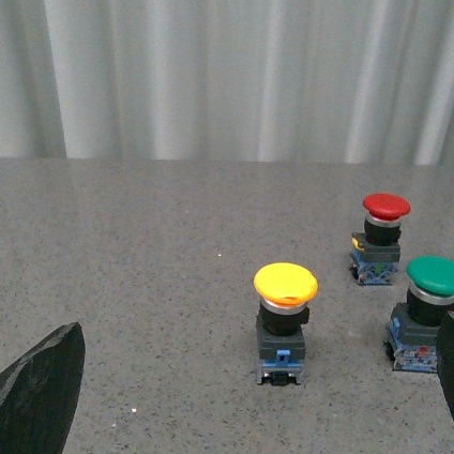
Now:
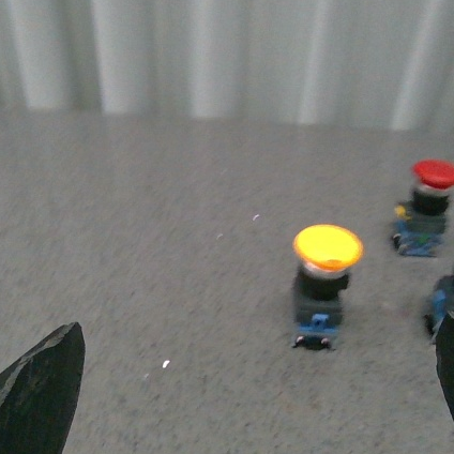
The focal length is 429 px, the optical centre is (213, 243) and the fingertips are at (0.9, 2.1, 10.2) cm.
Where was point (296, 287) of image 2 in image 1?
[258, 324]
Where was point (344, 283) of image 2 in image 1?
[304, 317]
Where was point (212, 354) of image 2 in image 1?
[180, 398]
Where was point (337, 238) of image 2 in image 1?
[293, 274]
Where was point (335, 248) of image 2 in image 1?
[292, 285]
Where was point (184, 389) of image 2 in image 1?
[153, 436]
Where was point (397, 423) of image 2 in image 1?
[364, 453]
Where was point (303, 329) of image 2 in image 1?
[268, 366]
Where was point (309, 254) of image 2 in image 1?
[267, 292]
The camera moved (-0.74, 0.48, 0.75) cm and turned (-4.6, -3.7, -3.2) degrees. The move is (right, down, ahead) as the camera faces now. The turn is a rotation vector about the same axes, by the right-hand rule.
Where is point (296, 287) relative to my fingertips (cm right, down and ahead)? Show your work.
Match in image 1: (258, 324)
Lens distortion: small
Without the rotation = (258, 324) rotated by (4.6, 3.7, 3.2) degrees = (282, 292)
Disparity in x = 282 - 296 = -14 px
Pixels from centre = 282 - 213 = 69 px
Depth = (focal length * move right - pixels from centre * move ahead) / disparity = (429 * (-0.74) - 69 * 0.75) / (-14) = (-317.46 - 51.75) / (-14) = -369.21 / (-14) = 26.4 cm
Right of the camera = (x - centre x) * depth / focal length = (296 - 213) * 26.4 / 429 = 5.1 cm
Down from the camera = (y - centre y) * depth / focal length = (287 - 243) * 26.4 / 429 = 2.7 cm
From the fingertips = (right, down, depth) - fingertips = (5.1, 2.7, 26.4) - (0.9, 2.1, 10.2) = (4.2, 0.6, 16.2) cm
Would the fingertips close on that exact spot? no
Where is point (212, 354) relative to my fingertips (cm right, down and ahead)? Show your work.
Match in image 1: (180, 398)
Lens distortion: small
Without the rotation = (180, 398) rotated by (4.6, 3.7, 3.2) degrees = (201, 358)
Disparity in x = 201 - 212 = -11 px
Pixels from centre = 201 - 213 = -12 px
Depth = (focal length * move right - pixels from centre * move ahead) / disparity = (429 * (-0.74) - (-12) * 0.75) / (-11) = (-317.46 - (-9)) / (-11) = -308.46 / (-11) = 28.0 cm
Right of the camera = (x - centre x) * depth / focal length = (212 - 213) * 28.0 / 429 = -0.1 cm
Down from the camera = (y - centre y) * depth / focal length = (354 - 243) * 28.0 / 429 = 7.2 cm
From the fingertips = (right, down, depth) - fingertips = (-0.1, 7.2, 28.0) - (0.9, 2.1, 10.2) = (-1.0, 5.1, 17.8) cm
Would the fingertips close on that exact spot? no
